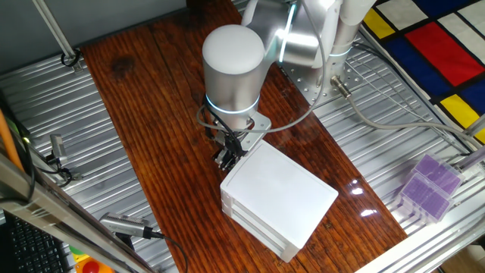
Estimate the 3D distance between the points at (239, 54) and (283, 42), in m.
0.134
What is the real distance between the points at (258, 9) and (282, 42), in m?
0.068
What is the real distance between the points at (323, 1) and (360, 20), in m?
0.453
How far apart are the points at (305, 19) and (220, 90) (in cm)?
18.7
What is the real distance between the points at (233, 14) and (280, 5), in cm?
12.8
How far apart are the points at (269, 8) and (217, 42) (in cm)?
15.4
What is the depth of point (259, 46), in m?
0.493
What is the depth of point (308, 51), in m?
0.595
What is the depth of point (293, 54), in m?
0.606
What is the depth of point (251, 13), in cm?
51.6
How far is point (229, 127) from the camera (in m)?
0.660
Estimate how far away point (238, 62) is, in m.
0.495
